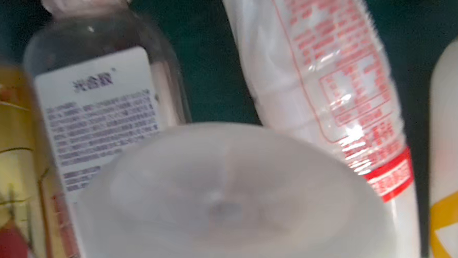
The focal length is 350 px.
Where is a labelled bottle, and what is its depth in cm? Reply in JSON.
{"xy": [99, 63], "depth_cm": 14.2}
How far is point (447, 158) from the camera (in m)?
0.133
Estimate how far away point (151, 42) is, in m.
0.139
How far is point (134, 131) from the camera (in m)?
0.143
